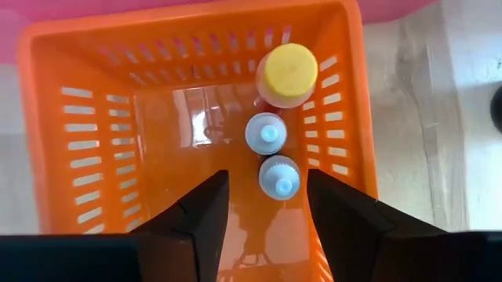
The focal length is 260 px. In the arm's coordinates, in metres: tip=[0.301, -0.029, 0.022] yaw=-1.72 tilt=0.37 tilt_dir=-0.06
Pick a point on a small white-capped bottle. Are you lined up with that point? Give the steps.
Small white-capped bottle: at (280, 176)
Going straight down, the gripper lands at: (274, 182)
Offset right in the picture ≈ 0.002 m
Offset up in the picture ≈ 0.004 m
Picture right, in the arm's axes = (cos(yaw), sin(yaw)) = (cos(-1.72), sin(-1.72)) = (-0.149, -0.989)
Picture up, in the arm's axes = (-sin(yaw), cos(yaw)) = (0.989, -0.149)
Move = offset right · picture right + offset up · picture up = 0.002 · (-0.149, -0.989) + 0.004 · (0.989, -0.149) = (0.004, -0.003) m
Target = tip + move = (0.301, -0.029) + (0.004, -0.003) = (0.305, -0.032) m
Length of the move = √(0.004² + (-0.003)²) = 0.005 m
Lined up (within 0.02 m)? 0.005 < 0.02, so yes
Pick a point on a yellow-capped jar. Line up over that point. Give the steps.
Yellow-capped jar: at (289, 74)
Going straight down, the gripper lands at: (274, 182)
Offset right in the picture ≈ 0.003 m
Offset up in the picture ≈ 0.037 m
Picture right, in the arm's axes = (cos(yaw), sin(yaw)) = (cos(-1.72), sin(-1.72)) = (-0.149, -0.989)
Picture up, in the arm's axes = (-sin(yaw), cos(yaw)) = (0.989, -0.149)
Move = offset right · picture right + offset up · picture up = 0.003 · (-0.149, -0.989) + 0.037 · (0.989, -0.149) = (0.036, -0.008) m
Target = tip + move = (0.301, -0.029) + (0.036, -0.008) = (0.337, -0.037) m
Length of the move = √(0.036² + (-0.008)²) = 0.037 m
Lined up already (within 0.02 m)? 0.037 ≥ 0.02, so no
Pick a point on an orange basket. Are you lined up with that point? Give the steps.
Orange basket: at (95, 117)
Going straight down, the gripper lands at: (274, 182)
Offset right in the picture ≈ -0.076 m
Offset up in the picture ≈ 0.028 m
Picture right, in the arm's axes = (cos(yaw), sin(yaw)) = (cos(-1.72), sin(-1.72)) = (-0.149, -0.989)
Picture up, in the arm's axes = (-sin(yaw), cos(yaw)) = (0.989, -0.149)
Move = offset right · picture right + offset up · picture up = -0.076 · (-0.149, -0.989) + 0.028 · (0.989, -0.149) = (0.039, 0.071) m
Target = tip + move = (0.301, -0.029) + (0.039, 0.071) = (0.340, 0.042) m
Length of the move = √(0.039² + 0.071²) = 0.081 m
Lined up (within 0.02 m)? 0.081 ≥ 0.02, so no
